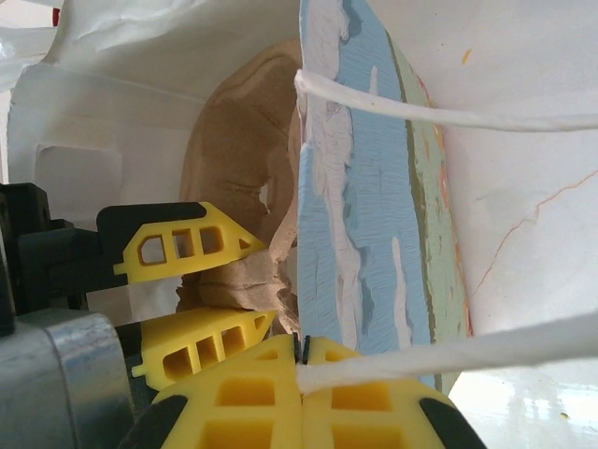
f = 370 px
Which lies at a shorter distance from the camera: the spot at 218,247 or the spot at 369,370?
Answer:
spot at 369,370
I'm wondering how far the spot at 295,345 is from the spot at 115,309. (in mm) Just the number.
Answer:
128
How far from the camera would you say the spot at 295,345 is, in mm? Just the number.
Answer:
85
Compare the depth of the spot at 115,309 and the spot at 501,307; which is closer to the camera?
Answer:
spot at 115,309
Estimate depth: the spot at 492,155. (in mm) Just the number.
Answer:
292
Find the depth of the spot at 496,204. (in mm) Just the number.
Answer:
293
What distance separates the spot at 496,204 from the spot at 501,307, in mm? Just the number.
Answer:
83
